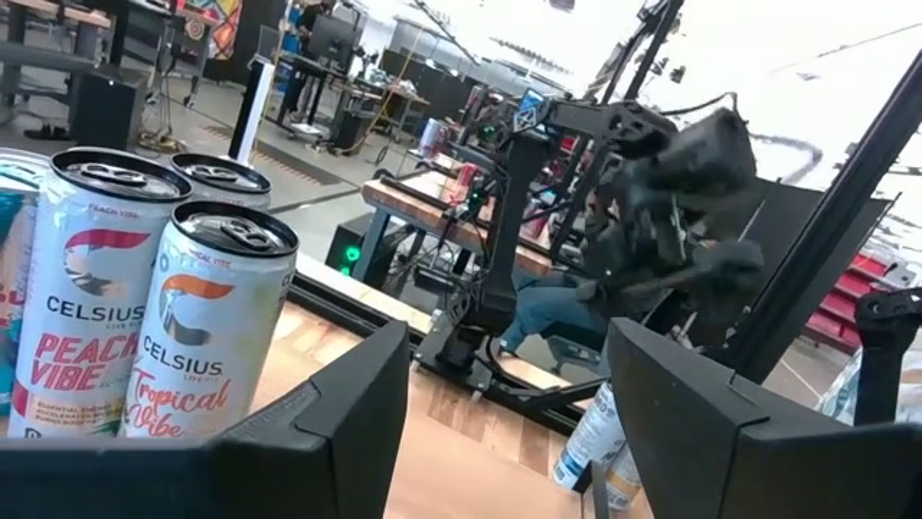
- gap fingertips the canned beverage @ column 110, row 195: 183 mm
